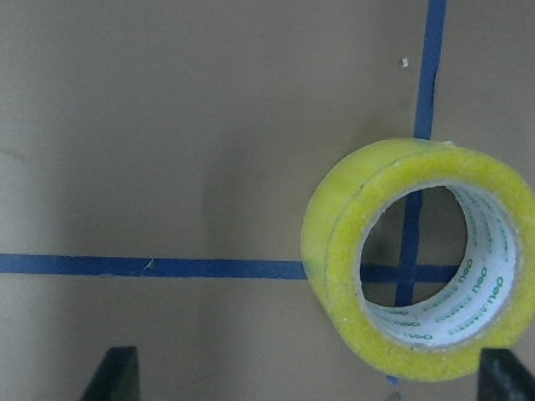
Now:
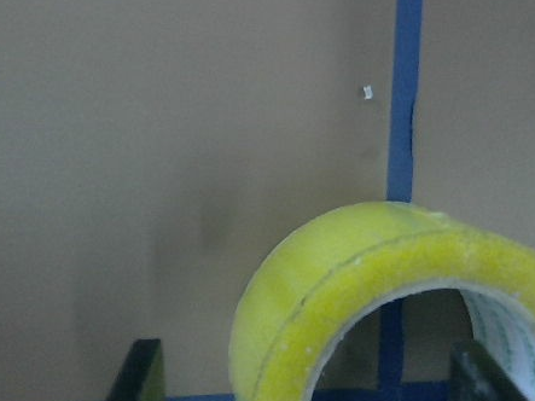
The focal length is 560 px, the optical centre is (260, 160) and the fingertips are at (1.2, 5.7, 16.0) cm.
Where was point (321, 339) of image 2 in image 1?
[371, 210]
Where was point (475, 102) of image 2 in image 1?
[479, 73]
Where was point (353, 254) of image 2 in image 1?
[394, 159]
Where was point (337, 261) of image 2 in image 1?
[383, 164]
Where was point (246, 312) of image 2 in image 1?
[317, 202]
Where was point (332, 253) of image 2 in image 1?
[380, 160]
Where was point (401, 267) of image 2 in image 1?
[424, 169]
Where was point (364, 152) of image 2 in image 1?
[400, 104]
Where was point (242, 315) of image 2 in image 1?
[313, 205]
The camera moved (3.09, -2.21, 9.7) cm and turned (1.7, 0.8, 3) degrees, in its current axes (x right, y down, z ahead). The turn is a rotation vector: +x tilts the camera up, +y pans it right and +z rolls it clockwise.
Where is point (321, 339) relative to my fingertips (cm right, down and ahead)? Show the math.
Same point in image 1: (371, 210)
Lens distortion: small
Without the rotation = (371, 210) rotated by (-1.7, -0.8, -3) degrees = (366, 221)
Shift in y = 221 - 339 = -118 px
Pixels from centre = 221 - 160 = 61 px
Depth = (focal length * move down - pixels from centre * move ahead) / shift = (560 * (-2.21) - 61 * 9.7) / (-118) = (-1237.6 - 591.7) / (-118) = -1829.3 / (-118) = 15.5 cm
Right of the camera = (x - centre x) * depth / focal length = (321 - 260) * 15.5 / 560 = 1.7 cm
Down from the camera = (y - centre y) * depth / focal length = (339 - 160) * 15.5 / 560 = 5.0 cm
Offset = (right, down, depth) - fingertips = (1.7, 5.0, 15.5) - (1.2, 5.7, 16.0) = (0.5, -0.7, -0.5) cm
Is that point where the fingertips would close? yes
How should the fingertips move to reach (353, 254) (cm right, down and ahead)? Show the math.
Same point in image 1: (394, 159)
Lens distortion: small
Without the rotation = (394, 159) rotated by (-1.7, -0.8, -3) degrees = (386, 169)
Shift in y = 169 - 254 = -85 px
Pixels from centre = 169 - 160 = 9 px
Depth = (focal length * move down - pixels from centre * move ahead) / shift = (560 * (-2.21) - 9 * 9.7) / (-85) = (-1237.6 - 87.3) / (-85) = -1324.9 / (-85) = 15.6 cm
Right of the camera = (x - centre x) * depth / focal length = (353 - 260) * 15.6 / 560 = 2.6 cm
Down from the camera = (y - centre y) * depth / focal length = (254 - 160) * 15.6 / 560 = 2.6 cm
Offset = (right, down, depth) - fingertips = (2.6, 2.6, 15.6) - (1.2, 5.7, 16.0) = (1.4, -3.1, -0.4) cm
Is that point where the fingertips would close? no
